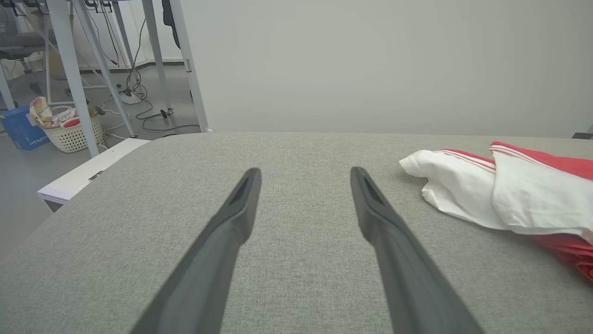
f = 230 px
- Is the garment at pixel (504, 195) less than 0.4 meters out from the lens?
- Yes.
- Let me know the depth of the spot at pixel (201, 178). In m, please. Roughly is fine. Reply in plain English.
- The depth of the spot at pixel (201, 178) is 0.32 meters.
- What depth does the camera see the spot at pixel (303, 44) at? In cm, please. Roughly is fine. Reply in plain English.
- From the lens, the spot at pixel (303, 44) is about 56 centimeters away.
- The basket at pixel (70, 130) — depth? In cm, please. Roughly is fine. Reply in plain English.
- In this image, the depth of the basket at pixel (70, 130) is roughly 103 centimeters.
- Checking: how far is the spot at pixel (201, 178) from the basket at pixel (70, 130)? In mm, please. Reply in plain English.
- Taking depth into account, the spot at pixel (201, 178) and the basket at pixel (70, 130) are 1185 millimeters apart.
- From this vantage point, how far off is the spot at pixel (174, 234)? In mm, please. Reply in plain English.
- The estimated depth of the spot at pixel (174, 234) from the camera is 236 millimeters.
